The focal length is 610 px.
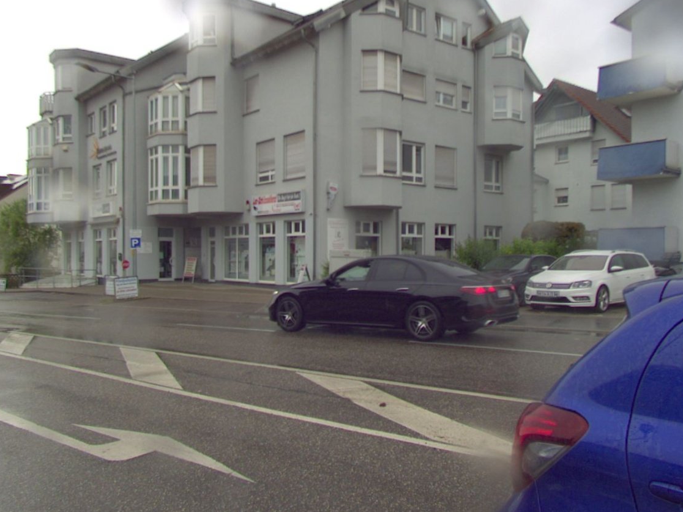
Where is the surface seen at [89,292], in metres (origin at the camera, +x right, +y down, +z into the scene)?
(-11.31, 1.59, 26.76)

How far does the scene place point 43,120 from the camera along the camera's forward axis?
3441 cm

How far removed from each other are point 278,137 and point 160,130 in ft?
21.1

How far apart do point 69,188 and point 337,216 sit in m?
17.6

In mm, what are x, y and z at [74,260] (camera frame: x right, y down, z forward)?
(-15184, 225, 33927)

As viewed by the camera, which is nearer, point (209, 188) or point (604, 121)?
point (209, 188)

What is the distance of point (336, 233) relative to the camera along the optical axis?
22.5 metres

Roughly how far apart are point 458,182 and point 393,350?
18.7 m

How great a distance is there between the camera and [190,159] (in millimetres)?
26112

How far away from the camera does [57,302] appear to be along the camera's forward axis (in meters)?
23.3

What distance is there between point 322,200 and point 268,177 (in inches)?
145

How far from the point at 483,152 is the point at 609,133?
14.2m

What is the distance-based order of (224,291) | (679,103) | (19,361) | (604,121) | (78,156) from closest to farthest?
1. (19,361)
2. (679,103)
3. (224,291)
4. (78,156)
5. (604,121)

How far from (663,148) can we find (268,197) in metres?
13.7

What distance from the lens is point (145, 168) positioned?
28.4 m

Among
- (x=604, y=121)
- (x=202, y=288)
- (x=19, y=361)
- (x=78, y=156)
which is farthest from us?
(x=604, y=121)

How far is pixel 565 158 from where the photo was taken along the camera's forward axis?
40.5 metres

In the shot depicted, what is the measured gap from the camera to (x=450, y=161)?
26754 millimetres

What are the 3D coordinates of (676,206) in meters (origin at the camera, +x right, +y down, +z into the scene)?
(10.70, -1.55, 20.14)

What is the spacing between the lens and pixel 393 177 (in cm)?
2268

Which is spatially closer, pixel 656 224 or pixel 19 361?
pixel 19 361

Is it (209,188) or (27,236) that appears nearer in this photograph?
(209,188)

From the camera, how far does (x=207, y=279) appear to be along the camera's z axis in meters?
28.7
